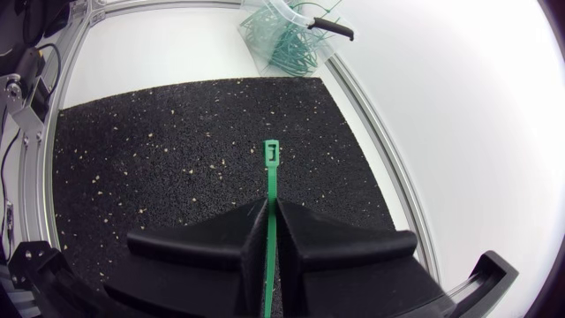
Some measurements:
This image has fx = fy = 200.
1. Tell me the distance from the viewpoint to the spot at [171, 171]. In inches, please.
9.8 inches
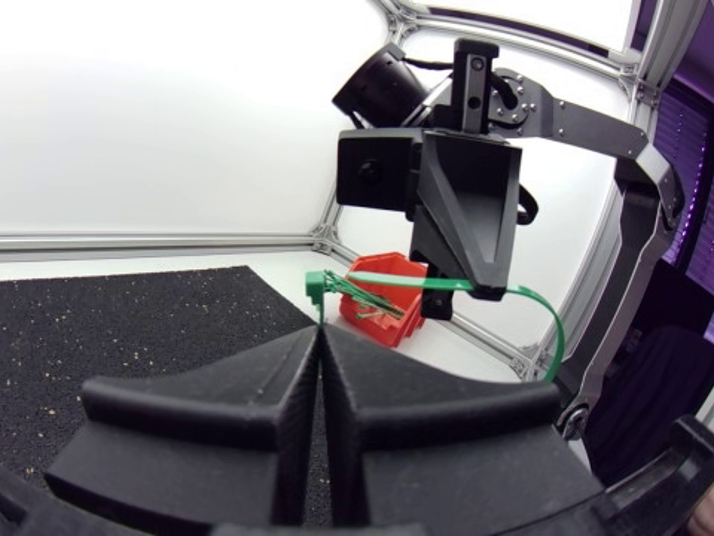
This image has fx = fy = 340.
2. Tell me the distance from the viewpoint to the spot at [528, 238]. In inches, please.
29.1 inches
